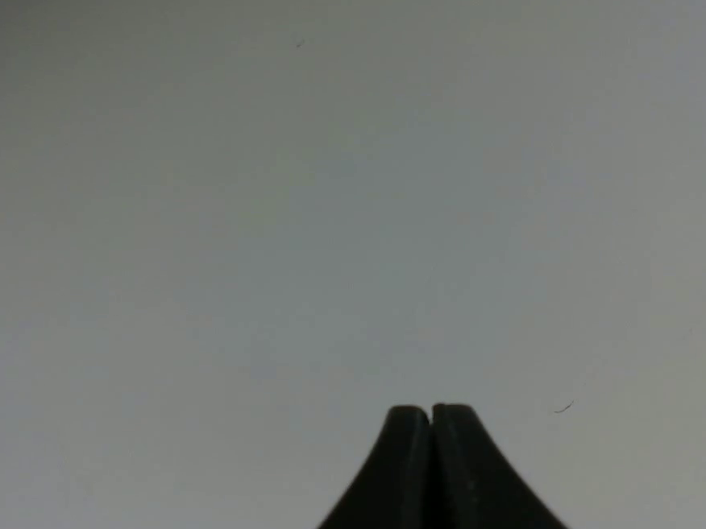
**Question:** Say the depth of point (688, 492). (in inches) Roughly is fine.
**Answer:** 13

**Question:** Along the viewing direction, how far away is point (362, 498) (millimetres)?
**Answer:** 85

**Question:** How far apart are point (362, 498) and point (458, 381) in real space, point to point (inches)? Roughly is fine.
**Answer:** 11

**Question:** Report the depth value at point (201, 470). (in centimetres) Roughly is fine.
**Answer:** 37

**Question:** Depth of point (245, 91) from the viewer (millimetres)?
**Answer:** 385

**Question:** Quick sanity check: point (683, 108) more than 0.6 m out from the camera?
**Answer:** nope

